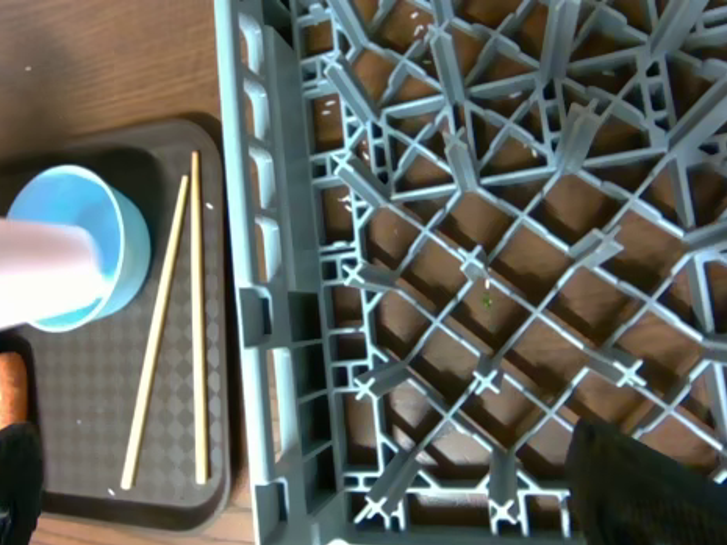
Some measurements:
If the wrist turned the camera away from the carrot, would it be turning right or left?
right

Scanning sideways across the image, starting from which edge, right or left, would the carrot turn up sooner?
left

If the frame stays fixed, which way must the picture move to put the light-blue cup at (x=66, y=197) in the centre, left or right?
right

A horizontal line sweeps up the photo from the bottom edge. Which of the light-blue cup or the carrot does it touch first?
the carrot

Which way does the light-blue cup travel if it's shoved outward, away from the photo's middle, left or right?
left

